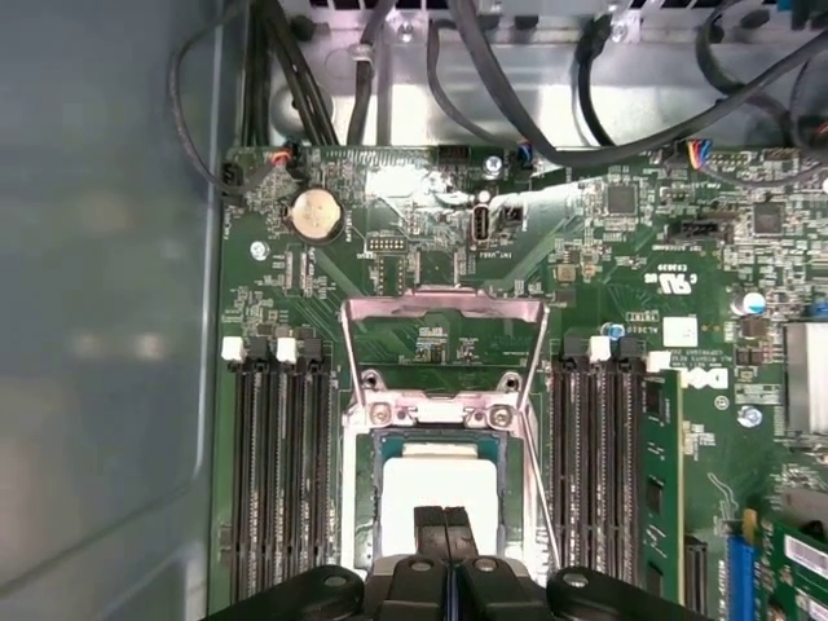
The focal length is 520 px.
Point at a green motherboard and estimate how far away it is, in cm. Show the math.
Location: (648, 456)
Edges: (218, 376), (786, 385)
Apparent size = sqrt((786 - 218)^2 + (385 - 376)^2) = 568 px
Physical size: about 22.4 cm
Distance = focal length * physical size / apparent size = 520 * 22.4 / 568 = 20.5 cm
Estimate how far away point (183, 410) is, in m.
0.186
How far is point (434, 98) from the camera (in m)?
0.225
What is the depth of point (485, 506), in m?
0.190
